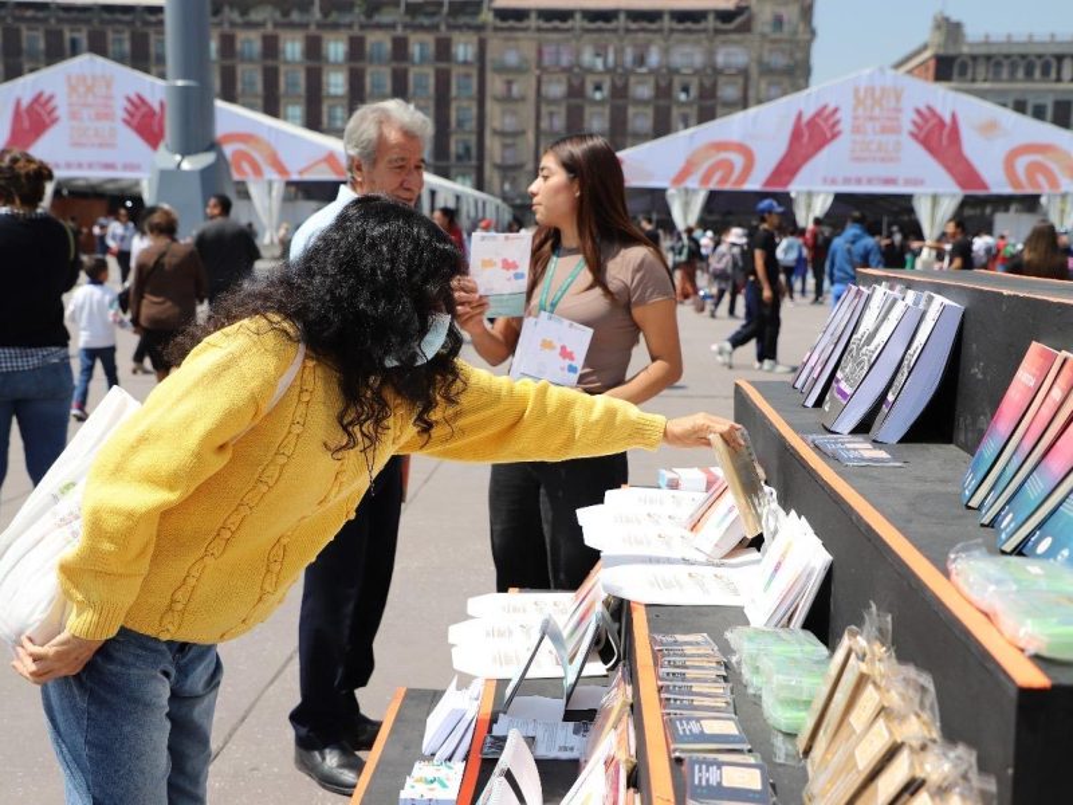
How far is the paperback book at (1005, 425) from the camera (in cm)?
162.2
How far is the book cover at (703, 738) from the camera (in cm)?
153.7
